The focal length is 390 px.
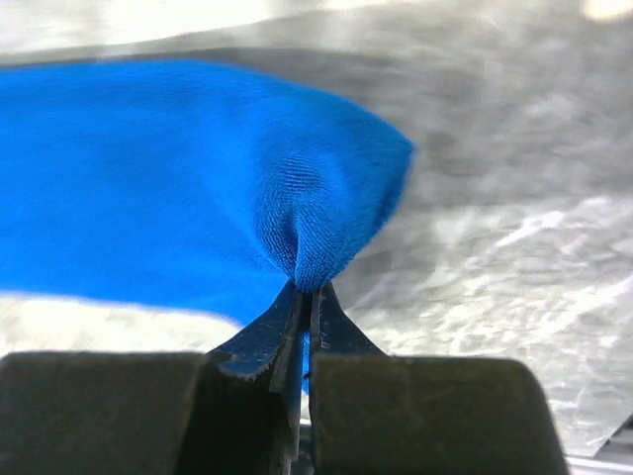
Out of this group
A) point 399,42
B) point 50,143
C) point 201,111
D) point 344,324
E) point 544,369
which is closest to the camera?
point 344,324

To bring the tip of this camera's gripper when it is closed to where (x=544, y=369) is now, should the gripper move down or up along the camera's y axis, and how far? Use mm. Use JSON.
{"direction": "down", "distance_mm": 58}

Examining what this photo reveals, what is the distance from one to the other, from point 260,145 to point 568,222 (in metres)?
0.121

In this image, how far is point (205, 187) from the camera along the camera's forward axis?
166 mm

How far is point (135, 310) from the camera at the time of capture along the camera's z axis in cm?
26.9

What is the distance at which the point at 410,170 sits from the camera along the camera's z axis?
5.76 inches

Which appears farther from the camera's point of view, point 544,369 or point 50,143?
point 544,369

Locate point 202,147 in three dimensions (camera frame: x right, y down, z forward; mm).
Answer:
(-48, -35, 153)

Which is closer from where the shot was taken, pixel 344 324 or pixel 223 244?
pixel 344 324

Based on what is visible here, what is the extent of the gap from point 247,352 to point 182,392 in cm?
4.6

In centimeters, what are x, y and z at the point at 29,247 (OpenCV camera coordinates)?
(-17.5, 0.7, 22.7)

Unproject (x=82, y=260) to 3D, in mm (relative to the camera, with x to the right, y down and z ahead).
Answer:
(-143, 15, 227)

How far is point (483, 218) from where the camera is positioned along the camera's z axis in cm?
15.5

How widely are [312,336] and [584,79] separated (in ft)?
0.354

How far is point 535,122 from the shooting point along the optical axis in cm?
12.4

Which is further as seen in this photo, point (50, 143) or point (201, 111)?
point (50, 143)

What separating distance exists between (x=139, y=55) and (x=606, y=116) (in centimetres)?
15.5

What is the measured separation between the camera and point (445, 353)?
0.229m

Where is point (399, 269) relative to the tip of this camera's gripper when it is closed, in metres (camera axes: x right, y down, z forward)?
(0.041, -0.002, 0.037)

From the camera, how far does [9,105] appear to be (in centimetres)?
15.7

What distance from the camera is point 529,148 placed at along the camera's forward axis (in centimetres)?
13.1

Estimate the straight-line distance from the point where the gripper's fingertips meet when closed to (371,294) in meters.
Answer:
0.063

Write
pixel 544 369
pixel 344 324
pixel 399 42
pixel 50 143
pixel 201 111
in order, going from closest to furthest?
1. pixel 344 324
2. pixel 399 42
3. pixel 201 111
4. pixel 50 143
5. pixel 544 369

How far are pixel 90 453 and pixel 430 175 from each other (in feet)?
0.447

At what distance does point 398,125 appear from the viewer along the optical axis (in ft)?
0.442

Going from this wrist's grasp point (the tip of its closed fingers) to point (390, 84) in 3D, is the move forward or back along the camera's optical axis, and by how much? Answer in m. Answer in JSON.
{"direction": "back", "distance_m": 0.024}

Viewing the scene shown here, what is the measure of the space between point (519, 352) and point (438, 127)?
14.7 centimetres
